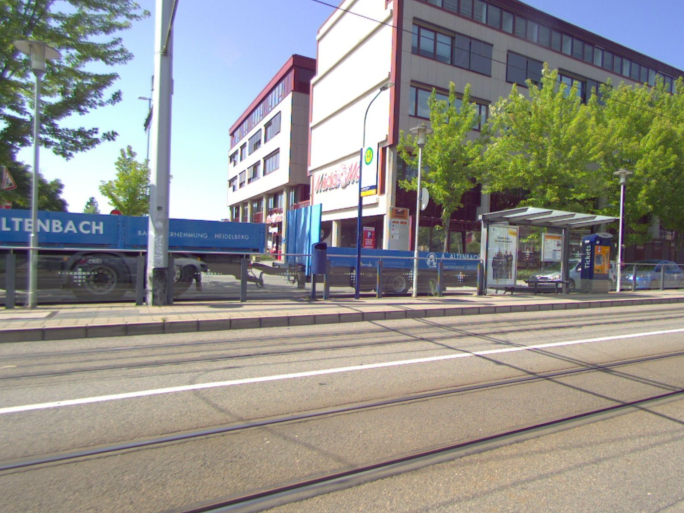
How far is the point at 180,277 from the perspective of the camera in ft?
33.8

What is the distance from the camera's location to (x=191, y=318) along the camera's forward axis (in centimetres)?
704

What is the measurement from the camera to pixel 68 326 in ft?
20.8

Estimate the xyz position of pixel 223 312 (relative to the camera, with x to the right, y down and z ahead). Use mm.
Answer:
(-1969, 906, 7459)

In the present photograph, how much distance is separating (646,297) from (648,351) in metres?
8.22

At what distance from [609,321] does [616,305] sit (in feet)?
10.2

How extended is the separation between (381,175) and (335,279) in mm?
14966

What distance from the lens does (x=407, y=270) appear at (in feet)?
38.4

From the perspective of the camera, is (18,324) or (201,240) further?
(201,240)

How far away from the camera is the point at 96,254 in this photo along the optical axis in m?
8.56

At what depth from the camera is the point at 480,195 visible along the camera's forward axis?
28.8 m

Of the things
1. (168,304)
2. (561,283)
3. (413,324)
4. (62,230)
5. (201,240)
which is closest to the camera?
(413,324)

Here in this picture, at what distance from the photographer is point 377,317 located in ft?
27.5

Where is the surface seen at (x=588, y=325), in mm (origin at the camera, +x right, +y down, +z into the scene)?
(4741, 1274, 8134)

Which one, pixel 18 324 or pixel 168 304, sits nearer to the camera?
pixel 18 324

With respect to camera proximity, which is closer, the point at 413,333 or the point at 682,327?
the point at 413,333

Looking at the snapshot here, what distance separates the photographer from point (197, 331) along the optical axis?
6.91 m

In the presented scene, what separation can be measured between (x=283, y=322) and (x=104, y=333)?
266cm

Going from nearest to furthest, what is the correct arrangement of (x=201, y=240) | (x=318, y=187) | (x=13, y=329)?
(x=13, y=329)
(x=201, y=240)
(x=318, y=187)

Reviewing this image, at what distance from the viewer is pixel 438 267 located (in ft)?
40.1

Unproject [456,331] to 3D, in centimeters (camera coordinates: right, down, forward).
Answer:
(194, 122, 728)

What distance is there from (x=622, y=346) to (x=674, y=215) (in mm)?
26582

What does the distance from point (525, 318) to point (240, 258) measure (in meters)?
6.17
